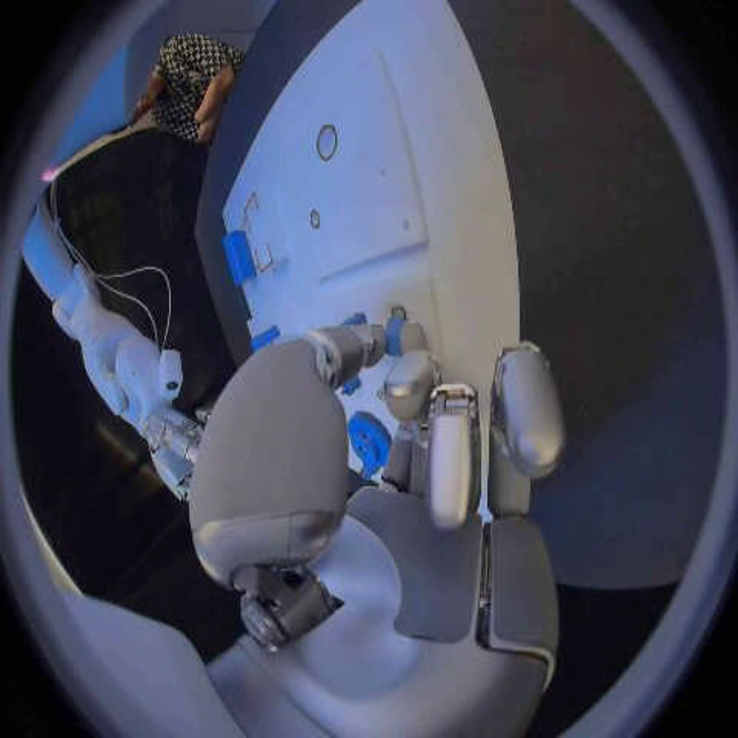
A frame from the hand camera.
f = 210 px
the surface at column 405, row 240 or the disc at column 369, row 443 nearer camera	surface at column 405, row 240
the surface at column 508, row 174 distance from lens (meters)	0.078
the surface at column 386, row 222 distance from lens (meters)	0.123
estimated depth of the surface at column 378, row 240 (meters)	0.132
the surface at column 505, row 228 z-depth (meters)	0.091
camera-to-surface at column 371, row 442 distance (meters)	0.227
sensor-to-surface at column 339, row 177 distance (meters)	0.127
